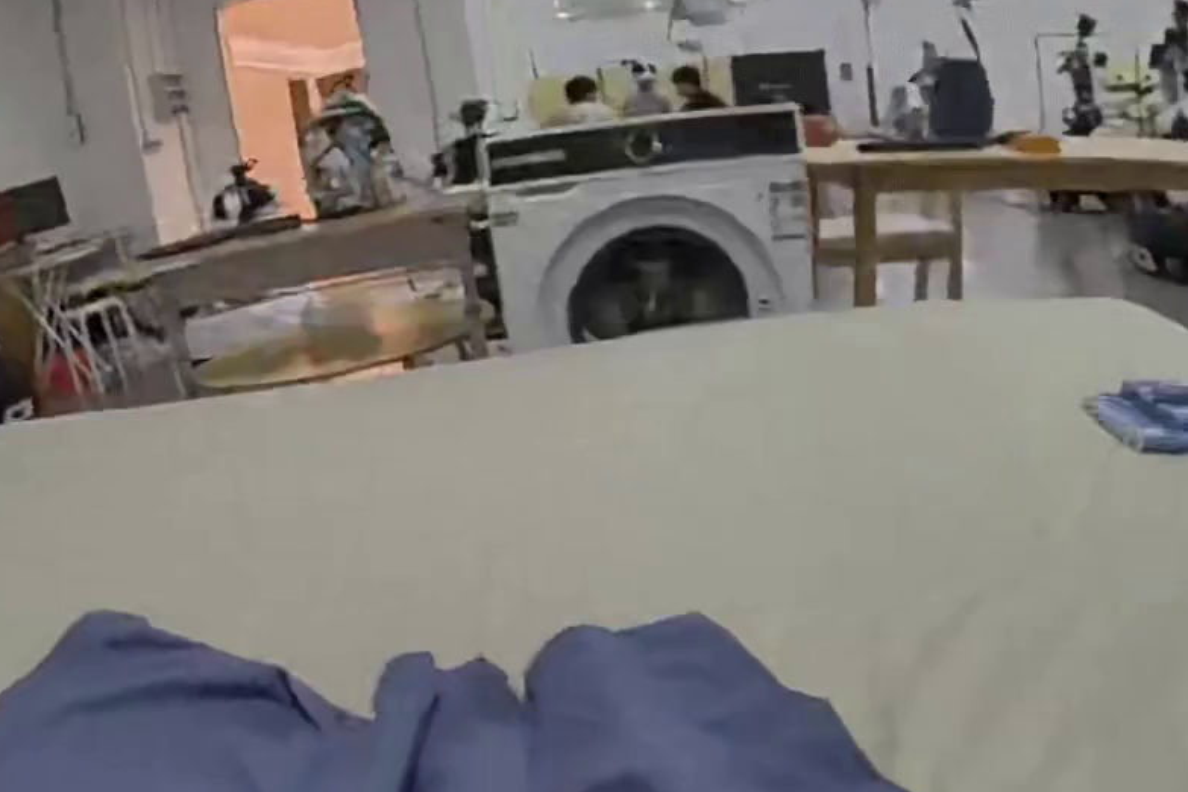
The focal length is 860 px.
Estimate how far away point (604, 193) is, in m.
1.498
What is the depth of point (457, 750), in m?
0.410
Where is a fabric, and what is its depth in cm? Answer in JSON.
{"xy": [1061, 634], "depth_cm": 41.2}
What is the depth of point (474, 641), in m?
0.511
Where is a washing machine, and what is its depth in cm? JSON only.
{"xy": [656, 222], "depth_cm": 151.7}
